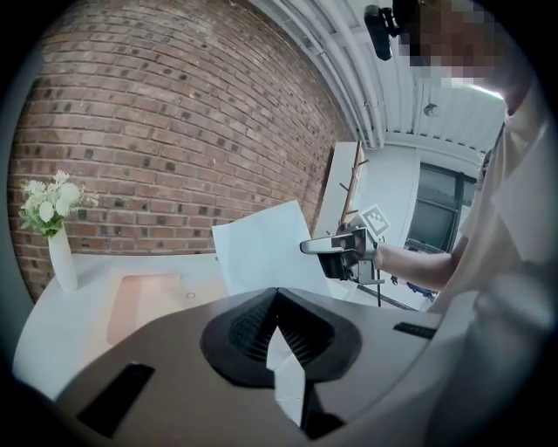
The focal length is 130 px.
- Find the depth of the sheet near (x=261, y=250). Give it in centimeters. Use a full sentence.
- Looking through the camera, the sheet near (x=261, y=250) is about 24.9 cm away.
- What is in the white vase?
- Flowers
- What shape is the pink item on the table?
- Flat and roughly rectangular
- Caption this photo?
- A person holds a hand-held gripper near a pale sheet at a white table by a brick wall.
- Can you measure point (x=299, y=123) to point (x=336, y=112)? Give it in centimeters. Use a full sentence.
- The vector from point (x=299, y=123) to point (x=336, y=112) has a length of 89.0 cm.
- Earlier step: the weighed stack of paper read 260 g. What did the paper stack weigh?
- The paper stack weighed 260 g.
